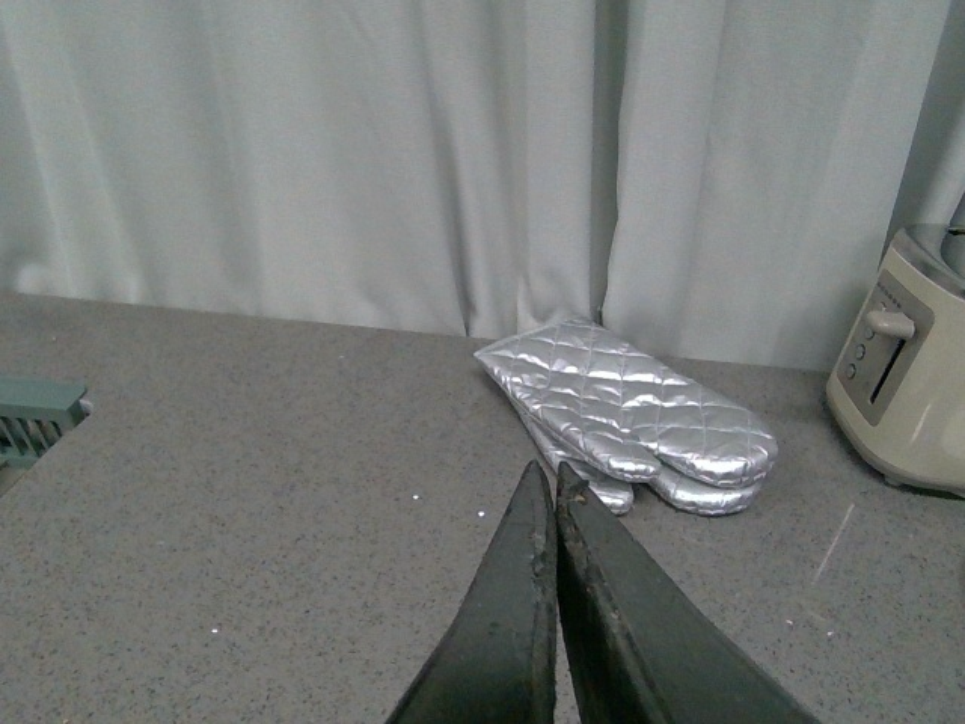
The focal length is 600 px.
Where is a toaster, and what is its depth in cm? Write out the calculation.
Position in the image: (896, 385)
Edges: (895, 234), (895, 483)
Size in the image = 483 - 234 = 249 px
Physical size ≈ 20.8 cm
Distance from the camera = focal length · physical size / size in the image = 600 · 20.8 / 249 = 50.1 cm
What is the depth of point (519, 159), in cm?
59.1
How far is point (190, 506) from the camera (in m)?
0.469
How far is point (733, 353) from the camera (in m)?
0.669
